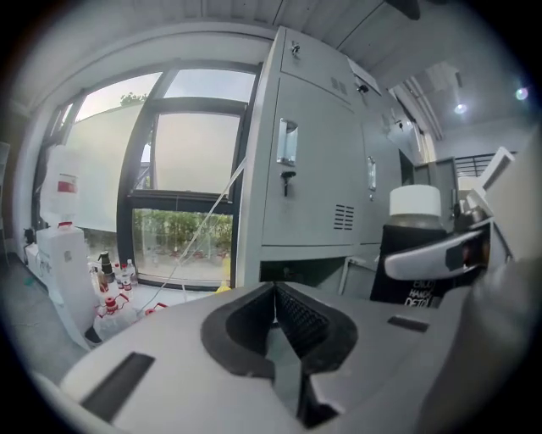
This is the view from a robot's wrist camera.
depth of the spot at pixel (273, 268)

About 65.8cm from the camera.

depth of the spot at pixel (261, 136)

About 22.8cm from the camera.

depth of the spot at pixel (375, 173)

About 33.5cm from the camera.

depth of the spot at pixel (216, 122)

About 83.4cm from the camera.

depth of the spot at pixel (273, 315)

About 9.8cm from the camera.

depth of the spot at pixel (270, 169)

About 23.7cm from the camera.

